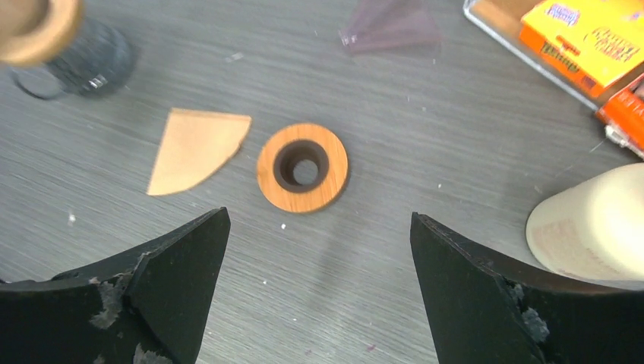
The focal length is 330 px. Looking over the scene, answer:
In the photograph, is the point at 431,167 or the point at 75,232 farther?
the point at 75,232

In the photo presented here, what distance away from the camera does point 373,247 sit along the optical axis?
340mm

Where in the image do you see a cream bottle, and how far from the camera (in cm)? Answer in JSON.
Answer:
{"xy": [592, 227], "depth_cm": 21.8}

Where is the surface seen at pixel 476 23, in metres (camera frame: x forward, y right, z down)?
(0.386, 0.181, -0.189)

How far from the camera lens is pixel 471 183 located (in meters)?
0.341

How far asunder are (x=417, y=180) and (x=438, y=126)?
0.220 ft

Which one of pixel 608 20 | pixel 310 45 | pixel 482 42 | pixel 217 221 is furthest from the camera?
pixel 310 45

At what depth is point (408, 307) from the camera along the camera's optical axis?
319 millimetres

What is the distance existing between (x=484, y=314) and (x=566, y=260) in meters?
0.239

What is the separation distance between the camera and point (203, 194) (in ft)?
1.277

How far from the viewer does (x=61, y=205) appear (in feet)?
1.373

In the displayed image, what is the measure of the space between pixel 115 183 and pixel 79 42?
0.177 metres

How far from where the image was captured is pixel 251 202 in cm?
37.6

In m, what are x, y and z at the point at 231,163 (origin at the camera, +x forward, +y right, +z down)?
(0.394, -0.111, -0.024)

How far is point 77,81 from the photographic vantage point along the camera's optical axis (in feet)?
1.398

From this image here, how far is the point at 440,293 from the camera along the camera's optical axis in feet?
0.367

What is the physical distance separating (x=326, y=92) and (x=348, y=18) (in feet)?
0.359

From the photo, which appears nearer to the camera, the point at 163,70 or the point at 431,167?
the point at 431,167
